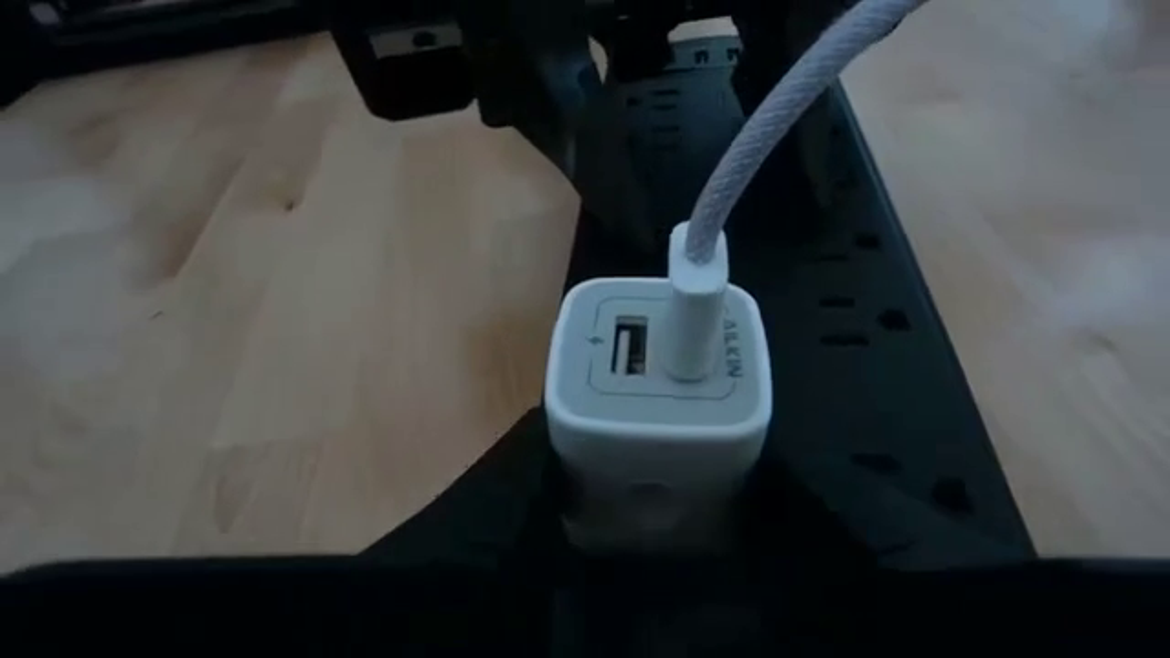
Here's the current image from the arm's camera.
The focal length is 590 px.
Question: xyz of the USB relative to the camera, in metres, axes x right, y down, z forward.
Answer: [0.025, -0.028, 0.080]

Question: Suppose the camera sits at the origin with axes x right, y down, z forward. Where, in metres, is the white charger?
Answer: [0.010, 0.009, 0.083]

